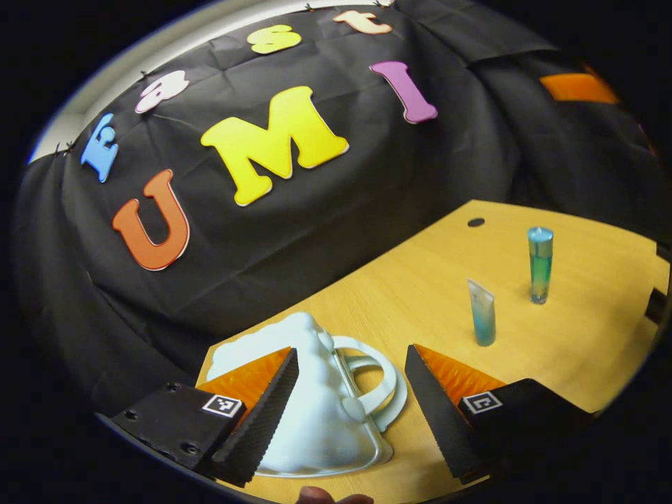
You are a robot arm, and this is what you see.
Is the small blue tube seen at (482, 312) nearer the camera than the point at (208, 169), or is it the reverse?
the small blue tube seen at (482, 312)

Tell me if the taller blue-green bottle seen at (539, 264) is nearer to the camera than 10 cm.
no

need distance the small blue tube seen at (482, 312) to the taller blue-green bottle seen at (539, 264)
about 11.9 cm

